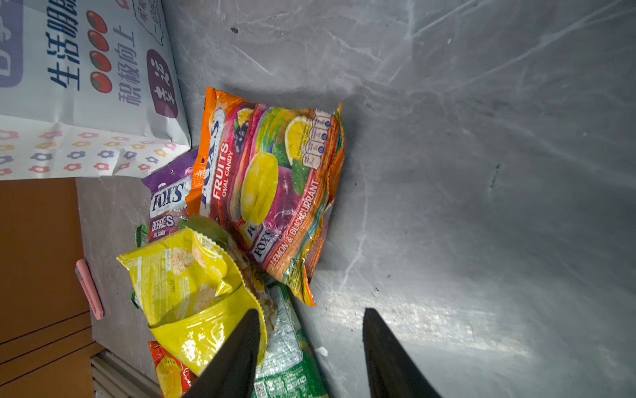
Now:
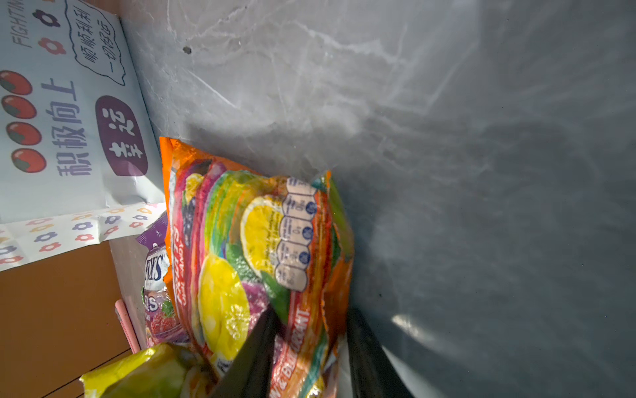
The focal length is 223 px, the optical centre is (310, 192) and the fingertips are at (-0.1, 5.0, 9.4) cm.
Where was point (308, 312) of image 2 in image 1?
[318, 183]
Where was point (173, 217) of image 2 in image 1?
[222, 138]
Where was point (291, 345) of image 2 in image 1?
[301, 209]
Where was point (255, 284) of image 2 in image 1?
[286, 169]
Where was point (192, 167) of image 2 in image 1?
[241, 105]
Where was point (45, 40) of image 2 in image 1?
out of view
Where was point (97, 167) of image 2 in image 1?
[145, 101]
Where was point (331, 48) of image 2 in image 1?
[344, 47]
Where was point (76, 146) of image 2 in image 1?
[133, 81]
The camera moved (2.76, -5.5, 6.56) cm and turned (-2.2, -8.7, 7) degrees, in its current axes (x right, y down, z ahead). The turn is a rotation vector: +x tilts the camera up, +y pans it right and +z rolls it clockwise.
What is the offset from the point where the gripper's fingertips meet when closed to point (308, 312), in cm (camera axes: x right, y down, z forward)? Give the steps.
Match in image 1: (318, 183)
Lens distortion: small
Without the rotation = (318, 183) rotated by (2.2, 8.7, -7) degrees = (351, 171)
Parallax in y = 171 − 312 = -141 px
Pixels from centre = 171 − 192 = -21 px
Depth = (focal length × move down − pixels from centre × move ahead) / parallax = (223 × (-5.5) − (-21) × 6.56) / (-141) = (-1226.5 − (-137.76)) / (-141) = -1088.74 / (-141) = 7.7 cm
Right of the camera ≈ -0.1 cm
Down from the camera ≈ 3.9 cm
From the fingertips = (right, down, depth) − fingertips = (-0.1, 3.9, 7.7) − (-0.1, 5.0, 9.4) = (0.0, -1.1, -1.7) cm
Between the fingers? maybe
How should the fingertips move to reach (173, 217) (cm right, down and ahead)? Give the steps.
Match in image 1: (222, 138)
Lens distortion: small
Without the rotation = (222, 138) rotated by (2.2, 8.7, -7) degrees = (252, 140)
Parallax in x = 252 − 173 = 79 px
Pixels from centre = 252 − 310 = -58 px
Depth = (focal length × move right − pixels from centre × move ahead) / parallax = (223 × 2.76 − (-58) × 6.56) / 79 = (615.48 − (-380.48)) / 79 = 995.96 / 79 = 12.6 cm
Right of the camera = (x − centre x) × depth / focal length = (173 − 310) × 12.6 / 223 = -7.7 cm
Down from the camera = (y − centre y) × depth / focal length = (217 − 192) × 12.6 / 223 = 1.4 cm
From the fingertips = (right, down, depth) − fingertips = (-7.7, 1.4, 12.6) − (-0.1, 5.0, 9.4) = (-7.6, -3.6, 3.2) cm
Between the fingers? no
